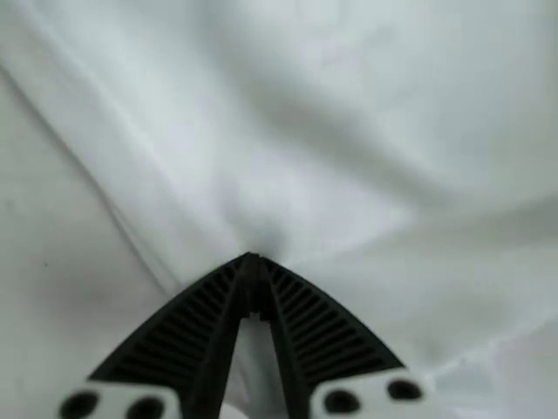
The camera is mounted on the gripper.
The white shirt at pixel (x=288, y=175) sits fifteen centimetres from the camera.
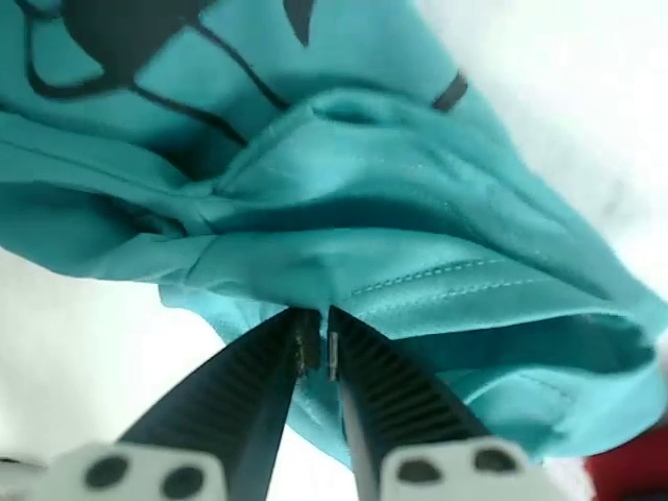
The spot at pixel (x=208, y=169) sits thirteen centimetres from the camera.
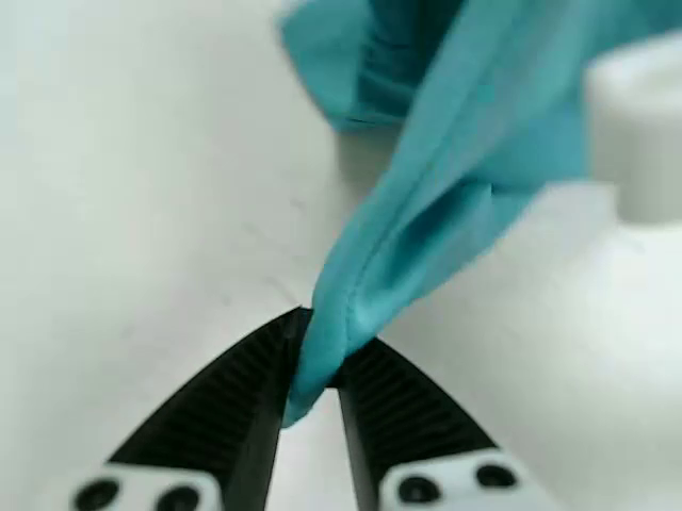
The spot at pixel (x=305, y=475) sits twenty-seven centimetres from the camera.
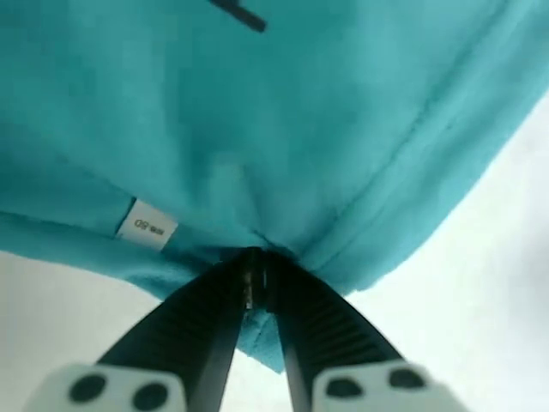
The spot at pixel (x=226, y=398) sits fifteen centimetres from the camera.
